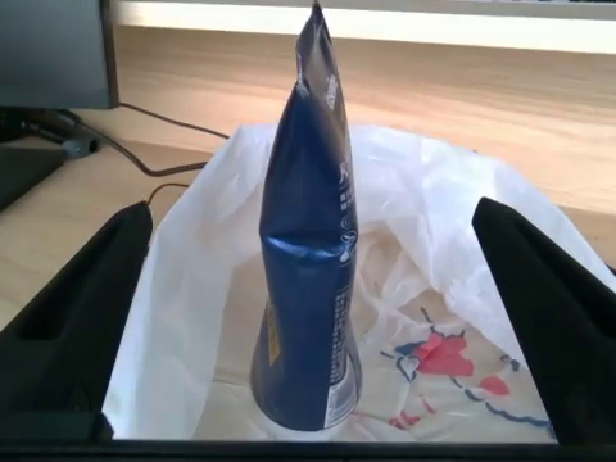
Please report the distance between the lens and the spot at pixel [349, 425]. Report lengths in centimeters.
22.2 centimeters.

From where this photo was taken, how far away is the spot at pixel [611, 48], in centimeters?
26.3 centimeters.

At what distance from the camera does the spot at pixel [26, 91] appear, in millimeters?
331 millimeters.

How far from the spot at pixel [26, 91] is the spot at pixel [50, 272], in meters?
0.151 meters.

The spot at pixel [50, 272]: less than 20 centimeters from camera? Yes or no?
No.

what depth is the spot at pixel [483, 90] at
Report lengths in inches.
15.4 inches.

